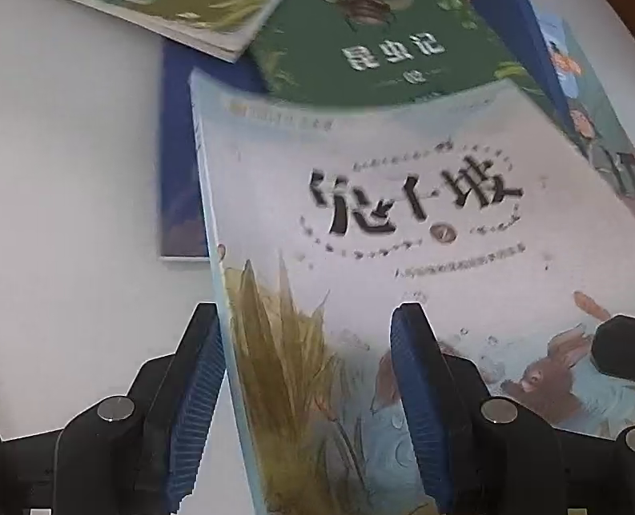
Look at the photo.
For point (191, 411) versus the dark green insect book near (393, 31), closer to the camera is point (191, 411).
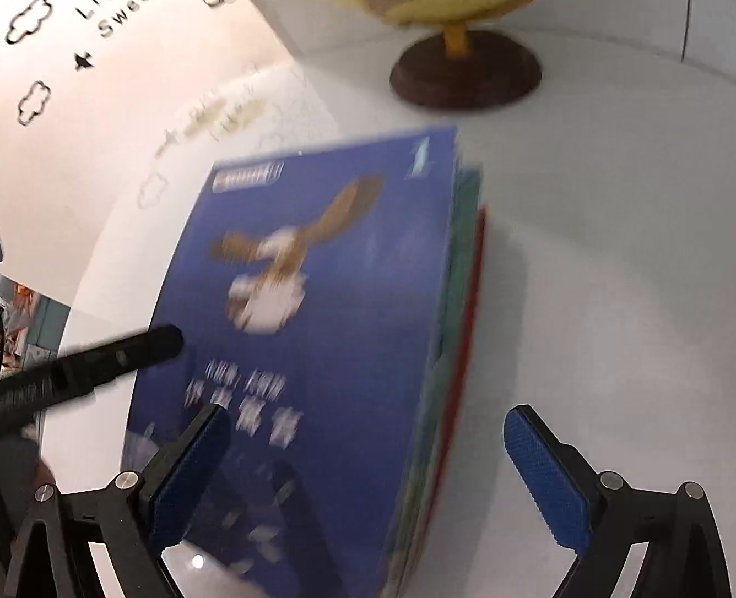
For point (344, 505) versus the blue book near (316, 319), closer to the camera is point (344, 505).
